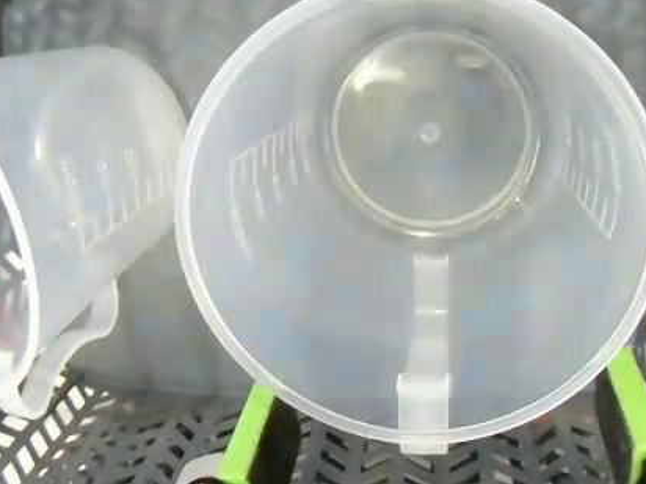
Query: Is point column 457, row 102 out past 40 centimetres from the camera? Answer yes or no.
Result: No.
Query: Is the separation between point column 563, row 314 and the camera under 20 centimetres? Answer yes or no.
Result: Yes.
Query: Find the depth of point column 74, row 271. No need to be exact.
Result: 15 centimetres.
